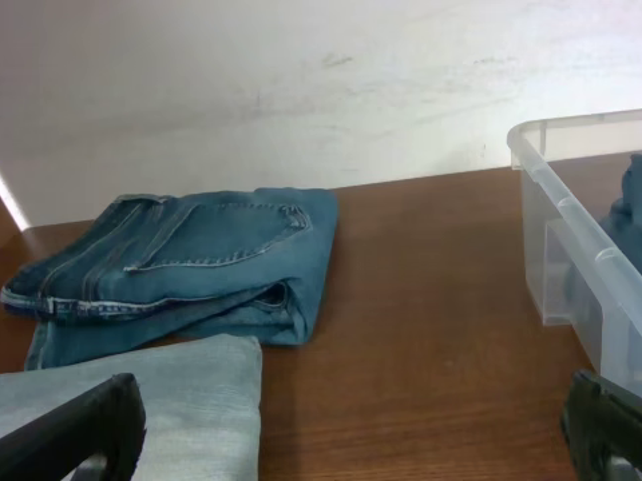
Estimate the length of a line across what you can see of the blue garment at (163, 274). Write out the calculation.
True size ≈ 29.3 cm
Endpoints: (3, 289), (328, 259)
Apparent size = √((328 - 3)² + (289 - 259)²) = 326 px
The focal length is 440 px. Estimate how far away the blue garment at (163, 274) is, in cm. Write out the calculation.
Depth = focal length · true size / apparent size = 440 · 29.3 / 326 = 39.5 cm
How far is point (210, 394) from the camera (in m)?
0.269
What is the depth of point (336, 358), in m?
0.339
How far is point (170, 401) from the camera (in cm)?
26.4
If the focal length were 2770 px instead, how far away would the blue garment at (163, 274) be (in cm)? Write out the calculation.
Depth = focal length · true size / apparent size = 2770 · 29.3 / 326 = 249.0 cm
